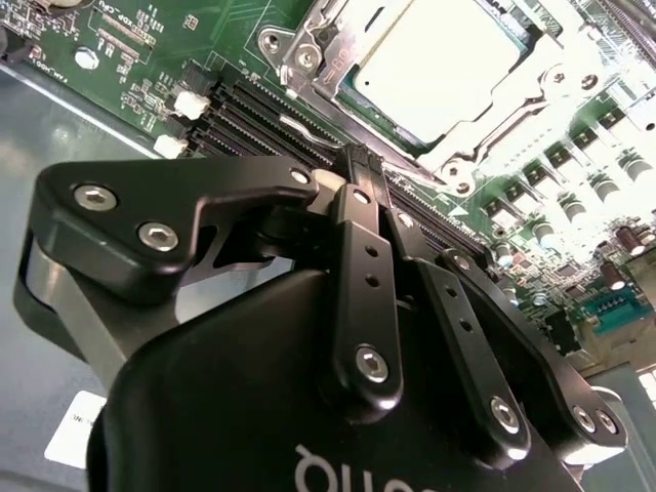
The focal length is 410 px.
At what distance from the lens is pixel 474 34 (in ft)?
0.416

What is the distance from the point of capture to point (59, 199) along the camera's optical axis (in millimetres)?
68

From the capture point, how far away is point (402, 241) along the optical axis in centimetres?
12.0

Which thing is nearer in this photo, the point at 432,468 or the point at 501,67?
the point at 432,468

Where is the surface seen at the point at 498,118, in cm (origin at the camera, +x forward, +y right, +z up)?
(14.5, 6.2, 4.5)

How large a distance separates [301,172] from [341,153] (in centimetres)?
3.8

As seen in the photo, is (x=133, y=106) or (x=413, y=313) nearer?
(x=413, y=313)

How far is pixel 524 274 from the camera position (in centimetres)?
20.4

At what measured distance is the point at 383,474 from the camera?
61 mm

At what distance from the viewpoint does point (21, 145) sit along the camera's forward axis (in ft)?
0.445

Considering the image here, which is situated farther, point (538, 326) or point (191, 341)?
point (538, 326)

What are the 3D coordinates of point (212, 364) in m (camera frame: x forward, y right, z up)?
(0.063, -0.018, -0.019)

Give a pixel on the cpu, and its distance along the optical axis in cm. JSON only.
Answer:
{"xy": [441, 60], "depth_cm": 13.3}

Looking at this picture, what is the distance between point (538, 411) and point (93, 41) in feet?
0.599

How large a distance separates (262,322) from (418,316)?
0.138 ft

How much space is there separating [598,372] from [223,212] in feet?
0.677

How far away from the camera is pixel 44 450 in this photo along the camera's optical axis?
3.68 inches

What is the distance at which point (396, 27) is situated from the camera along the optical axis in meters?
0.127
